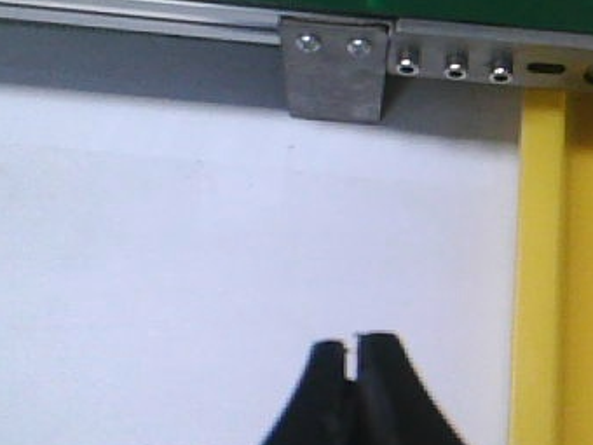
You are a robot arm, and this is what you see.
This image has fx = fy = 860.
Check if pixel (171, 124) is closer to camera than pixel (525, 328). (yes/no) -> No.
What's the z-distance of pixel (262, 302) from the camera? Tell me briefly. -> About 29.9 centimetres.
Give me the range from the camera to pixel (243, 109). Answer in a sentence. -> That's 32.0 centimetres.
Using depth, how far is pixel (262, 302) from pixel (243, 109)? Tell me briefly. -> Around 7.3 centimetres.
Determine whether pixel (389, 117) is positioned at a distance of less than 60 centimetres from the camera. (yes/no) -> Yes.
